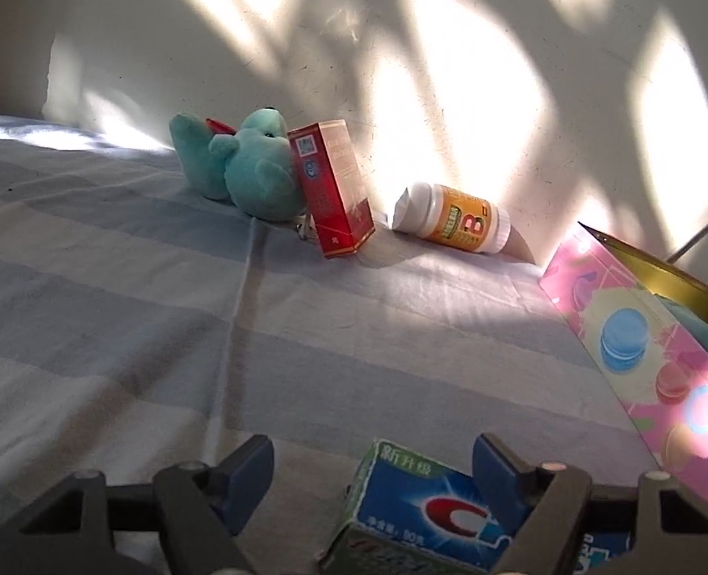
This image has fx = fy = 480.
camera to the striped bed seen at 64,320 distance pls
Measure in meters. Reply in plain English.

Maybe 0.189 meters.

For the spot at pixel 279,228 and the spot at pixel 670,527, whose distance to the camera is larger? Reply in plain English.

The more distant is the spot at pixel 279,228.

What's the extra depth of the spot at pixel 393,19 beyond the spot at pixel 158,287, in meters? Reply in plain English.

My estimate is 0.135 meters.

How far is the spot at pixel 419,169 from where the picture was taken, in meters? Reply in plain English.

Roughly 0.440 meters from the viewpoint.

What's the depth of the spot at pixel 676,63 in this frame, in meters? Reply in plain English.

About 0.364 meters from the camera.

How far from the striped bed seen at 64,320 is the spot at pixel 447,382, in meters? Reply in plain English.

Around 0.193 meters.

